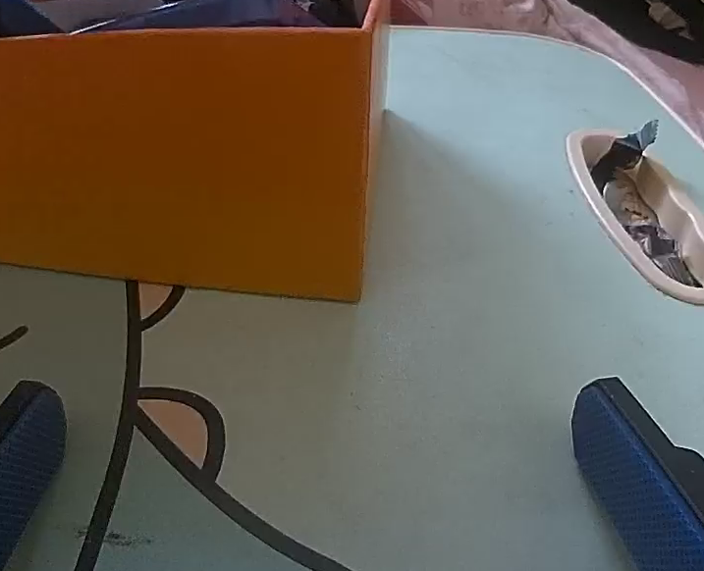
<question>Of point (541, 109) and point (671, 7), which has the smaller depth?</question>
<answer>Point (541, 109) sits closer.</answer>
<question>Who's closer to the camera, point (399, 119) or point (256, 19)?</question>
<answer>That would be point (256, 19).</answer>
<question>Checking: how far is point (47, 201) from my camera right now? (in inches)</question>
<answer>Its depth is about 5.9 inches.</answer>
